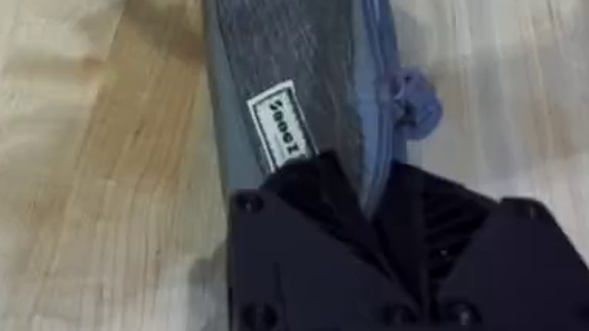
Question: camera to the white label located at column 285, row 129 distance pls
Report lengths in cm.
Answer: 22.2 cm.

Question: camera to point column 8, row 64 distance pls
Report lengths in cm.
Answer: 24.9 cm.

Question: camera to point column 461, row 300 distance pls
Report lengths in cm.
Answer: 13.4 cm.

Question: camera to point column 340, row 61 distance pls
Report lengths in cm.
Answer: 19.9 cm.

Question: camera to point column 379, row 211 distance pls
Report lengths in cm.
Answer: 17.3 cm.

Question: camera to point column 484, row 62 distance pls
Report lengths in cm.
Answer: 32.3 cm.

